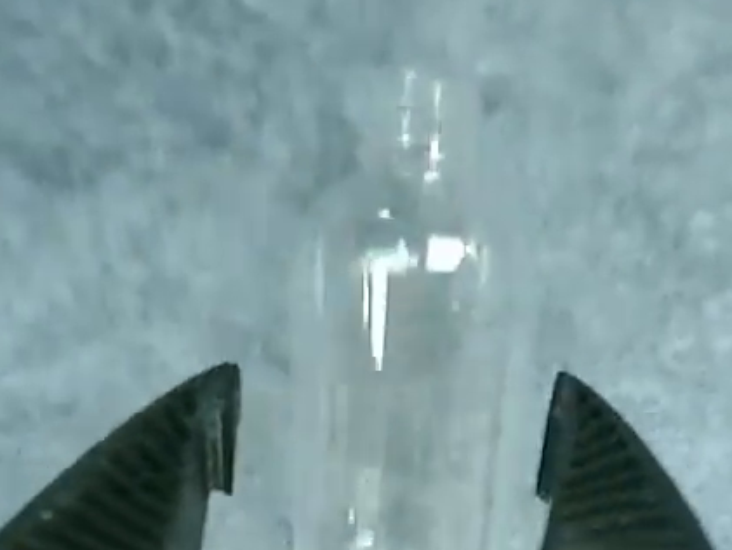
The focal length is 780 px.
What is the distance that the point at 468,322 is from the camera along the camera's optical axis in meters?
0.153

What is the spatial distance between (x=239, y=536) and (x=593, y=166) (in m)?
0.111

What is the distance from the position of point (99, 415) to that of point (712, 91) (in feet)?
0.446

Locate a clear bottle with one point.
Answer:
(412, 385)

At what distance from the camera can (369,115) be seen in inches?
5.61

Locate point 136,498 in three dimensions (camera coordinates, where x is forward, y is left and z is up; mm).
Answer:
(94, 28, -27)

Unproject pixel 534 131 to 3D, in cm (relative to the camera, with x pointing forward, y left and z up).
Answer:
(14.6, -3.1, 2.6)

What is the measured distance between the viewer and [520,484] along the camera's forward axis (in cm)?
16.8

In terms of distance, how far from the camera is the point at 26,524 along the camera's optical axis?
0.085m

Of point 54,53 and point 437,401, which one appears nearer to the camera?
point 54,53

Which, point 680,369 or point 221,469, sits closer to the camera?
point 221,469

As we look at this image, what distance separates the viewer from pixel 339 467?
0.542ft

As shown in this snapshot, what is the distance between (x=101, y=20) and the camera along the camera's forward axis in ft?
0.438

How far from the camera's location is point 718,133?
148 mm

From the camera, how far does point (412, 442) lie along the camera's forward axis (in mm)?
162

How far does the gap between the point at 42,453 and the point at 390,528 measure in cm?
7.7

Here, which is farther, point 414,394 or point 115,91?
point 414,394

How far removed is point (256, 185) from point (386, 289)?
1.25 inches
